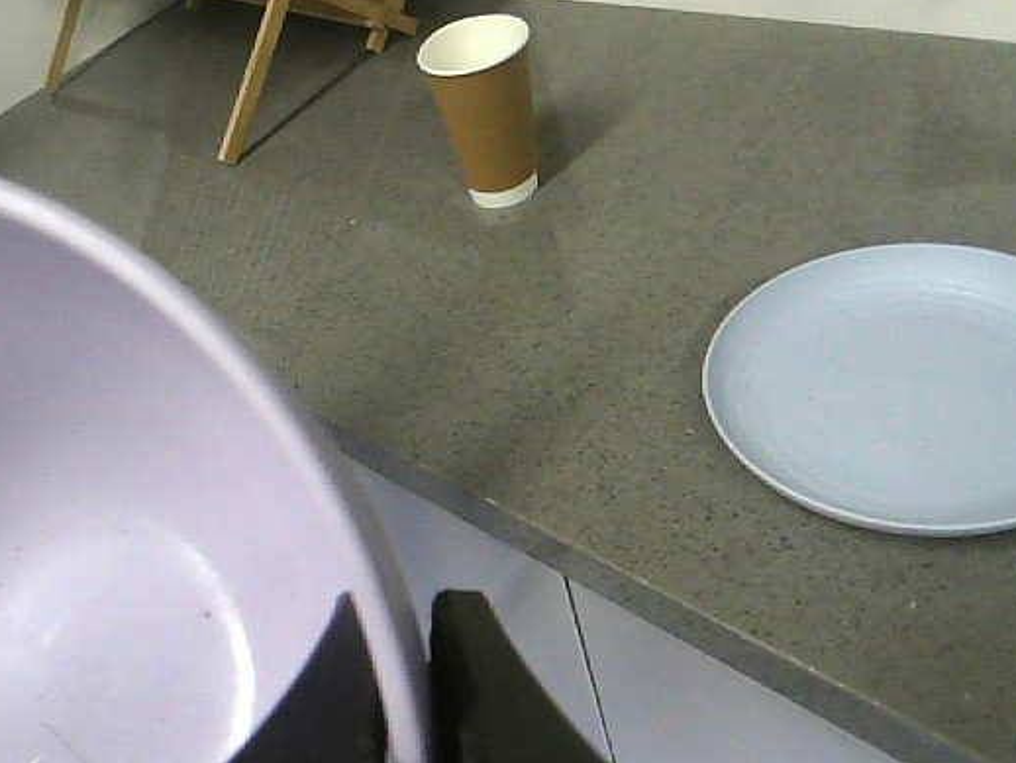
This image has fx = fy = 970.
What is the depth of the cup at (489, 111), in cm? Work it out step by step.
Real size ≈ 7.4 cm
Edge pixels: (440, 115), (533, 108)
Size in the image = sqrt((533 - 440)^2 + (115 - 108)^2) = 93 px
Depth = focal length * real size / size in the image = 970 * 7.4 / 93 = 77.2 cm
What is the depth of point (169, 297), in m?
0.108
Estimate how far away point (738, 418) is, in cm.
57.0
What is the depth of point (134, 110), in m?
1.156
